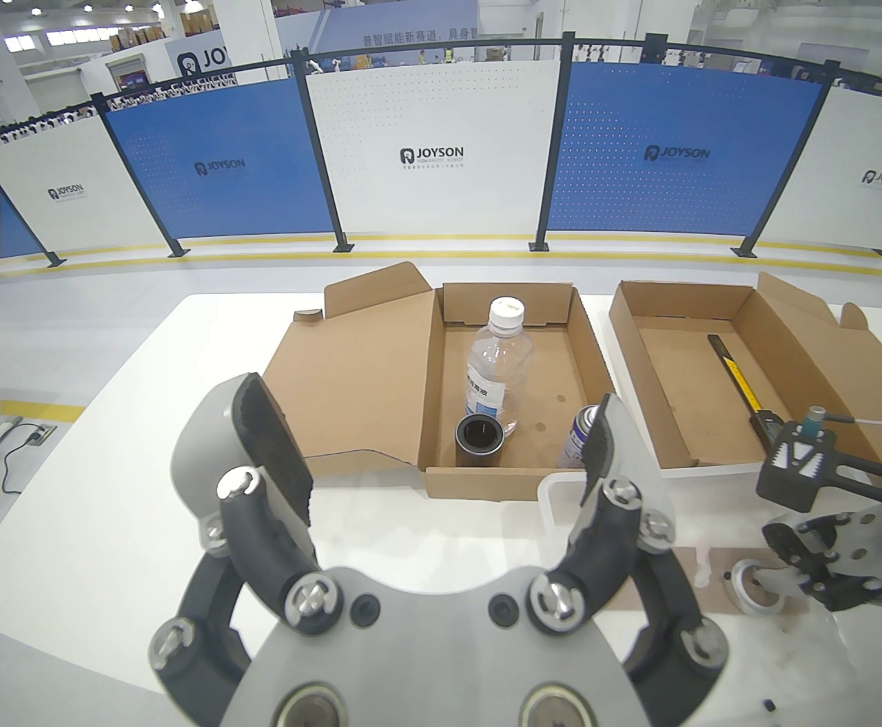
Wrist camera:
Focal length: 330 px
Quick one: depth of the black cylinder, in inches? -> 14
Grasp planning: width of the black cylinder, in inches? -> 2
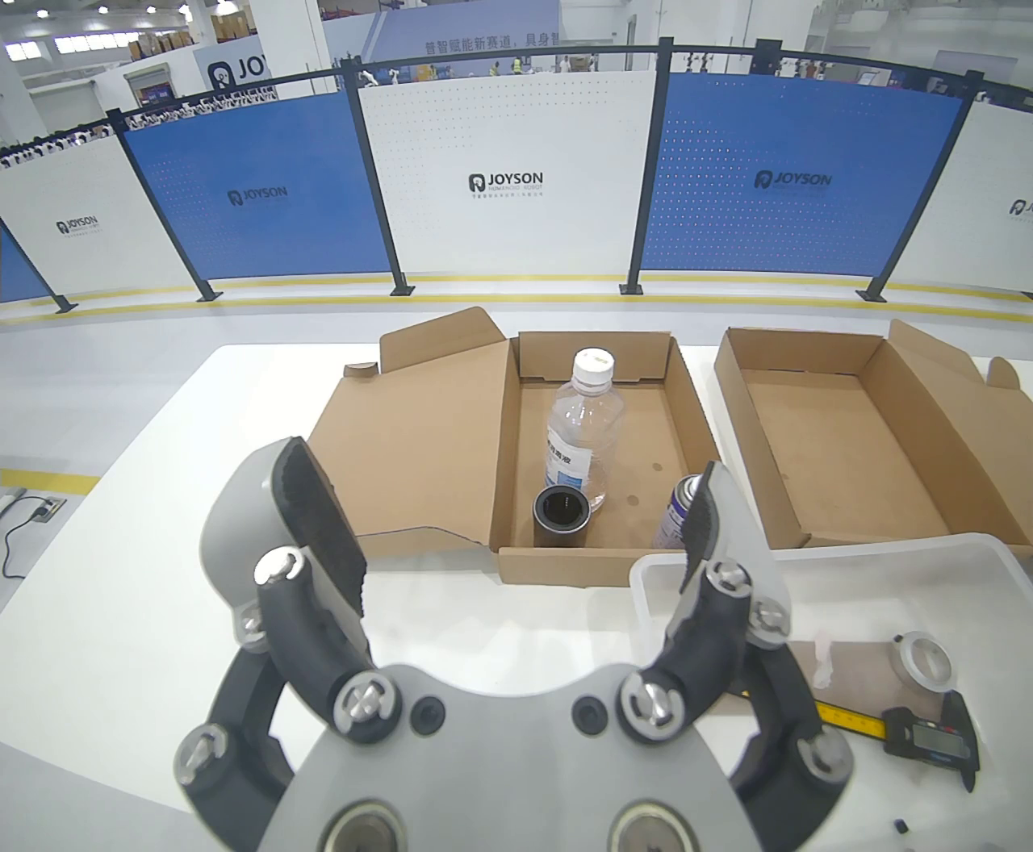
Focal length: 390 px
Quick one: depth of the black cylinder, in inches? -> 14
